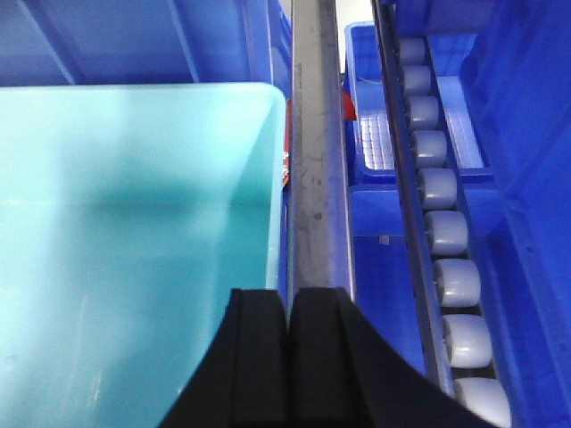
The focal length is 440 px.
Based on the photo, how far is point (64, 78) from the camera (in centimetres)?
23.4

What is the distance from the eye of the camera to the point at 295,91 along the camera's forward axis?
1.080ft

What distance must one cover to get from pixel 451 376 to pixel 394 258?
0.601 meters

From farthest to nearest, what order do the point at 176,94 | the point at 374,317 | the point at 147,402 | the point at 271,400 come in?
the point at 374,317 > the point at 147,402 > the point at 176,94 > the point at 271,400

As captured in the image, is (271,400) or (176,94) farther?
(176,94)

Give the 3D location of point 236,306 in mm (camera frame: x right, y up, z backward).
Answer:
(-11, -24, -101)

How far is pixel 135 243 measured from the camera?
10.83 inches

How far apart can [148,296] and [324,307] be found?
18.4 centimetres

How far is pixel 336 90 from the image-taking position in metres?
0.330

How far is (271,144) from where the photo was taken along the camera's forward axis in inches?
9.51

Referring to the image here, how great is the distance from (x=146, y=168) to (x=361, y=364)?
213 mm

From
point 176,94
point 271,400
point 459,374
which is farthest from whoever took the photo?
point 459,374

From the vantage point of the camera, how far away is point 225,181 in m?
0.268

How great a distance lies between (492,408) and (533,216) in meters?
0.112

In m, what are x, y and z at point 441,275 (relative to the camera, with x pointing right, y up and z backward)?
(0.097, -0.047, -0.278)

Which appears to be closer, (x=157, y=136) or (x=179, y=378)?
(x=157, y=136)

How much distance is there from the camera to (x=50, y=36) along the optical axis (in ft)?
0.696

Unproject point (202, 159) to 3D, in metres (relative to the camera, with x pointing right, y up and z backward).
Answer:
(-0.048, 0.024, -0.254)

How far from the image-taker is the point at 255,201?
28.1cm

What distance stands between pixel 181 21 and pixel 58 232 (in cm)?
15.9

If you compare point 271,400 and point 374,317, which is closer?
point 271,400

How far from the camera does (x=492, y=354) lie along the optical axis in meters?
0.253

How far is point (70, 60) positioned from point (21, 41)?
0.022 m
